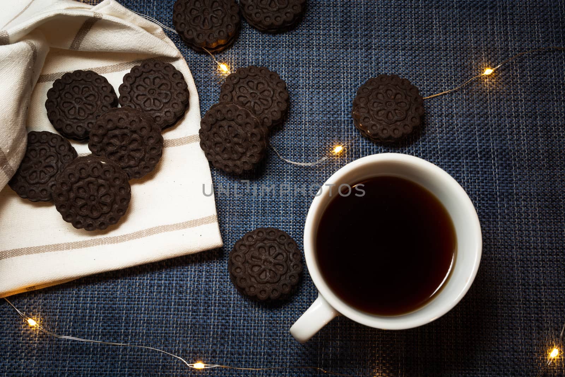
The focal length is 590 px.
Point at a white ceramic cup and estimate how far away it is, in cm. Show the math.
Location: (458, 268)
Endpoints: (297, 340), (458, 183)
Apparent size = √((458 − 297)² + (340 − 183)²) = 225 px
True size ≈ 11.8 cm
Distance = focal length × true size ÷ apparent size = 590 × 11.8 ÷ 225 = 30.9 cm
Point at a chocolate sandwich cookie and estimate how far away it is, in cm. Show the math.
Location: (92, 193)
Endpoints: (53, 195), (130, 191)
Apparent size = √((130 − 53)² + (195 − 191)²) = 77 px
True size ≈ 4.8 cm
Distance = focal length × true size ÷ apparent size = 590 × 4.8 ÷ 77 = 36.8 cm
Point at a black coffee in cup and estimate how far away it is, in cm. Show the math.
Location: (385, 245)
Endpoints: (315, 252), (455, 240)
Apparent size = √((455 − 315)² + (252 − 240)²) = 141 px
True size ≈ 8.1 cm
Distance = focal length × true size ÷ apparent size = 590 × 8.1 ÷ 141 = 33.9 cm
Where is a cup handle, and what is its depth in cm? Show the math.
Location: (313, 320)
Endpoints: (294, 338), (329, 304)
Apparent size = √((329 − 294)² + (338 − 304)²) = 49 px
True size ≈ 2.5 cm
Distance = focal length × true size ÷ apparent size = 590 × 2.5 ÷ 49 = 30.1 cm
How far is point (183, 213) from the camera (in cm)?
37.6
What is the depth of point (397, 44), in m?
0.399
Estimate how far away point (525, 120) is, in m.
0.397
